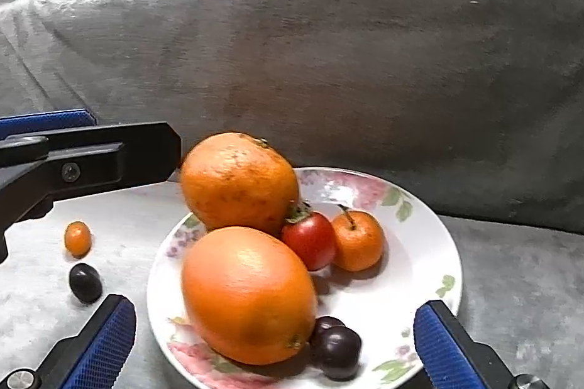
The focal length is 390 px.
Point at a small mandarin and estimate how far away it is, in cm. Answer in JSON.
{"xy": [358, 241], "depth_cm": 22.3}
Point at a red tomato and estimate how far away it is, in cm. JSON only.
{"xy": [310, 239], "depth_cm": 21.1}
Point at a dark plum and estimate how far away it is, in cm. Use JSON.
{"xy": [85, 283], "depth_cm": 24.1}
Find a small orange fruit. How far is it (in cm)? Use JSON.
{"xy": [78, 239], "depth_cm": 28.1}
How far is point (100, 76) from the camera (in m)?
0.304
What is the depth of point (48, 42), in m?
0.306
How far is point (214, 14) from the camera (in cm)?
23.2
